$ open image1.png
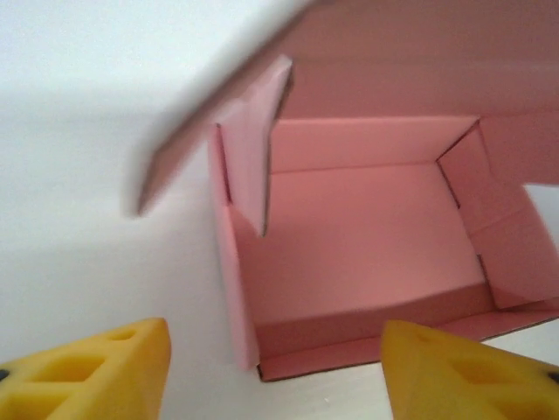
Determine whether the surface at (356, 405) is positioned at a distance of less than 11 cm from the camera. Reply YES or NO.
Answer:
NO
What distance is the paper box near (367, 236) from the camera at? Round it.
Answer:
around 19 cm
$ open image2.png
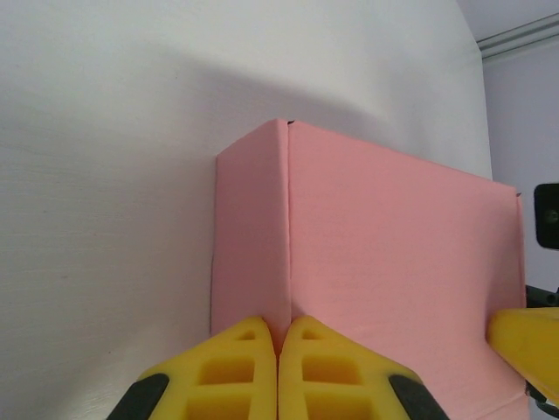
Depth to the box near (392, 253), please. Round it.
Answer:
around 12 cm
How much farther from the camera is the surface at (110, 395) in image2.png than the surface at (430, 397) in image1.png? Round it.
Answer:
3 cm
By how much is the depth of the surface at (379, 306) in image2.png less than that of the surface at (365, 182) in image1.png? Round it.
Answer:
10 cm
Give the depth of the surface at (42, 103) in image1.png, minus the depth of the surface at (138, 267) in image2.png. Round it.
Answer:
9 cm
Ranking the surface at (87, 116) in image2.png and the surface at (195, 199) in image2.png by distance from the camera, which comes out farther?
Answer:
the surface at (195, 199) in image2.png
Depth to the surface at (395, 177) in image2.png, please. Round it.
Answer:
around 12 cm
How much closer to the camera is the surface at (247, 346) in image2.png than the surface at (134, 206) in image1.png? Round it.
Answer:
10 cm
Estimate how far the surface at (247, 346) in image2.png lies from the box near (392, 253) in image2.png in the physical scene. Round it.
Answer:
around 7 cm
